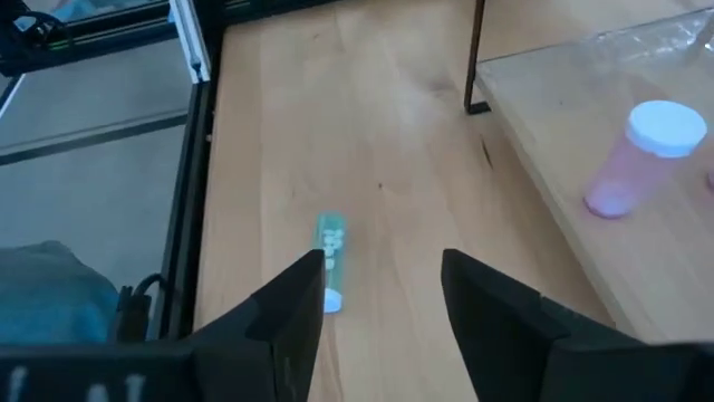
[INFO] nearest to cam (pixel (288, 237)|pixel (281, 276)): Pixel (281, 276).
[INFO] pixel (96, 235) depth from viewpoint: 1375 millimetres.
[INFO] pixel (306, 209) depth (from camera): 284 millimetres.
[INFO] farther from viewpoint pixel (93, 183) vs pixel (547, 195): Pixel (93, 183).
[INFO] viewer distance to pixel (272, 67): 392 millimetres.
